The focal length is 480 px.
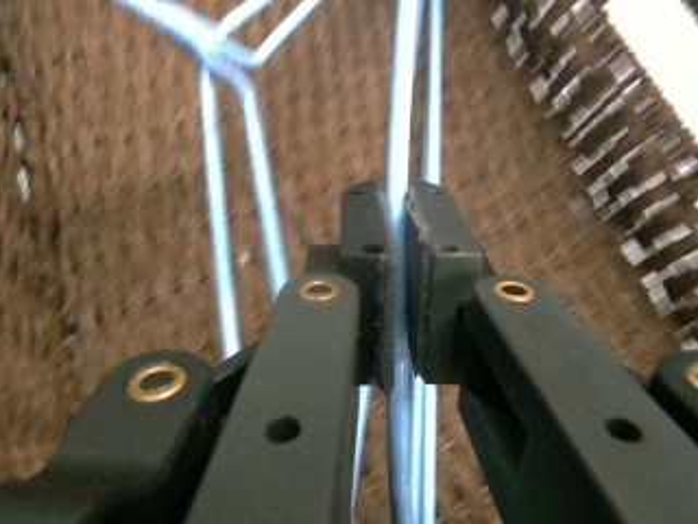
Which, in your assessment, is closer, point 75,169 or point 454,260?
point 454,260

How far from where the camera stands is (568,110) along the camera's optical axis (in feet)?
0.772

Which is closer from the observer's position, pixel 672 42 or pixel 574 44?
pixel 672 42

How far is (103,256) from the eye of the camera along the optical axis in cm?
19.7

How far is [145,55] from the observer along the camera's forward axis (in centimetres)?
22.9

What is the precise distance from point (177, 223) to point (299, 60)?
0.347ft

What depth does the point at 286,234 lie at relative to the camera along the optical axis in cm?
21.1

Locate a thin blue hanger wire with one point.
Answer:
(408, 99)

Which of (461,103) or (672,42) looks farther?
(461,103)

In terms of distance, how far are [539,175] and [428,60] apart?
0.280 feet

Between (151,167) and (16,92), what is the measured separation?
6.9 cm

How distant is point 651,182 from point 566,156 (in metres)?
0.050

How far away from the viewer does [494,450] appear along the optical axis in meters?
0.073

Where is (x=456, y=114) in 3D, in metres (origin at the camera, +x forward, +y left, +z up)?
(0.245, -0.056, 0.077)

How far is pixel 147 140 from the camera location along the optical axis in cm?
21.5

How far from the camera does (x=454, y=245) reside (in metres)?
0.087

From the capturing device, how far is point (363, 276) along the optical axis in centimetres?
8.7

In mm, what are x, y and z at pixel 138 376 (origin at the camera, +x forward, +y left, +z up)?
(63, 28, -15)
